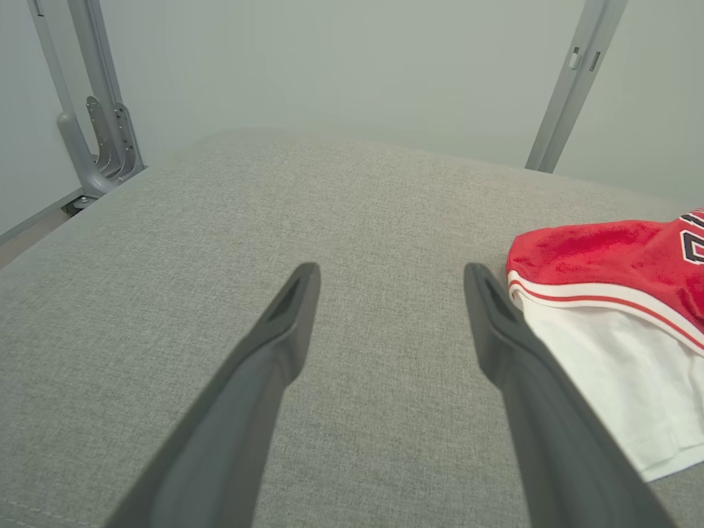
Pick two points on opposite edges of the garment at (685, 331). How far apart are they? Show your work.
Physical size ≈ 15.8 cm
Endpoints: (671, 221), (702, 459)
Size in pixels = √((702 − 671)² + (459 − 221)²) = 240 px
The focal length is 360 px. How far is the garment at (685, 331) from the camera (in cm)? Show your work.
Depth = focal length × physical size ÷ size in pixels = 360 × 15.8 ÷ 240 = 23.7 cm
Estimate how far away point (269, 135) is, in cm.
44.1
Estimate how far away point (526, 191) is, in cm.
39.4
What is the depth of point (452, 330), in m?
0.236
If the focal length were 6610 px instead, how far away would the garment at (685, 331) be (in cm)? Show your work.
Depth = focal length × physical size ÷ size in pixels = 6610 × 15.8 ÷ 240 = 435.2 cm
